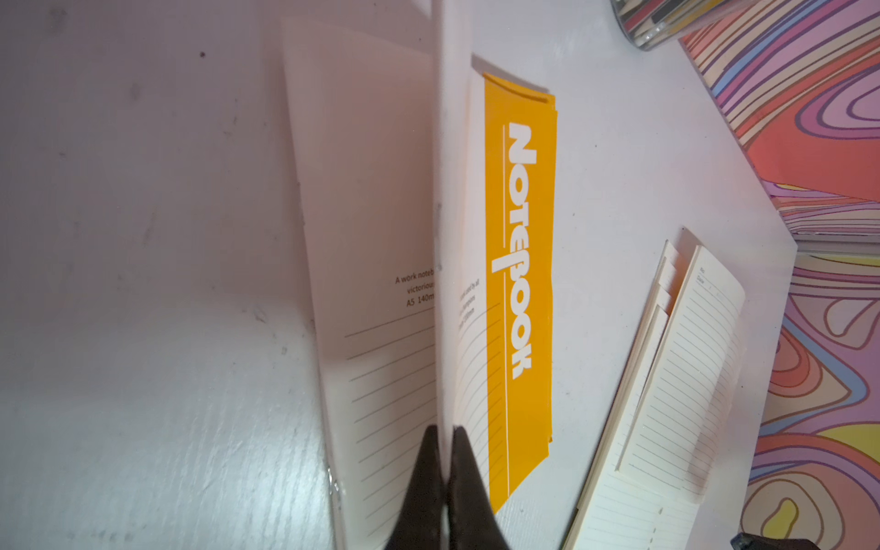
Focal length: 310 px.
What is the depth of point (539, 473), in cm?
21.0
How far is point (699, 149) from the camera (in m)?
0.295
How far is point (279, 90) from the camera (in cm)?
10.3
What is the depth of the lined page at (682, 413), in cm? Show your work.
Physical size ≈ 22.8 cm
Endpoints: (657, 490), (730, 274)
Size in pixels = √((730 − 657)² + (490 − 274)²) = 228 px
Distance from the camera = focal length × physical size ÷ size in pixels = 310 × 22.8 ÷ 228 = 31.0 cm
